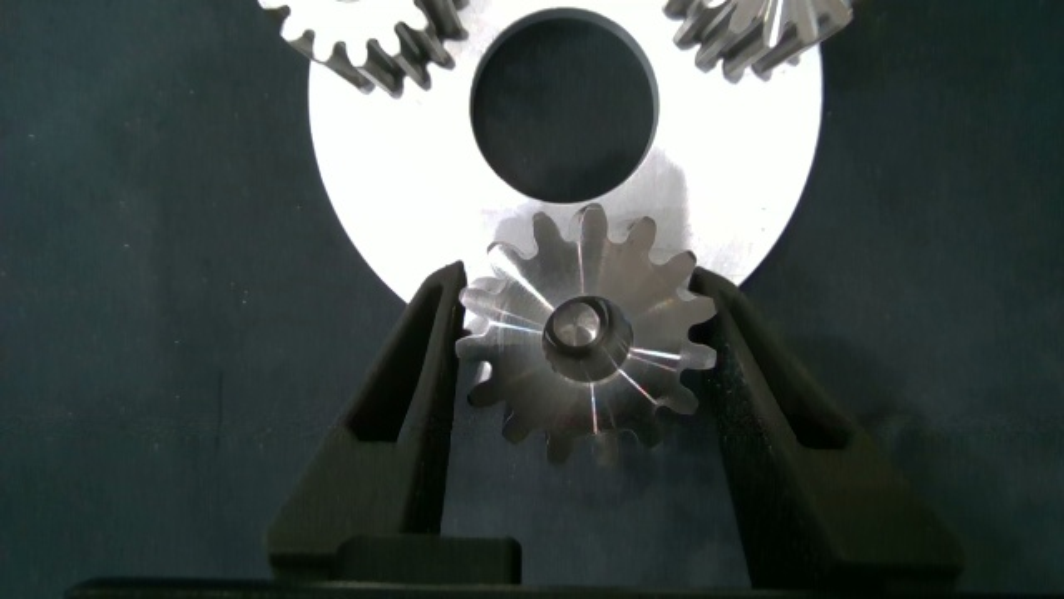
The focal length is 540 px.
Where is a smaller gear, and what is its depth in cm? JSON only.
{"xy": [374, 39], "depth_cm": 11.8}
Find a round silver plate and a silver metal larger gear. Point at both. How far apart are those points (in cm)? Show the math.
Round silver plate: at (426, 205), depth ≈ 14.9 cm
Silver metal larger gear: at (589, 313), depth ≈ 10.0 cm
Offset in the image plane ≈ 4.9 cm
Depth offset = 14.9 − 10.0 = 4.9 cm
Straight-line distance = √(offset in the image plane² + depth offset²) = √(4.9² + 4.9²) = 6.9 cm
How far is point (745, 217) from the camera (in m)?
0.150
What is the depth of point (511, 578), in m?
0.061
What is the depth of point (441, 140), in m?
0.146
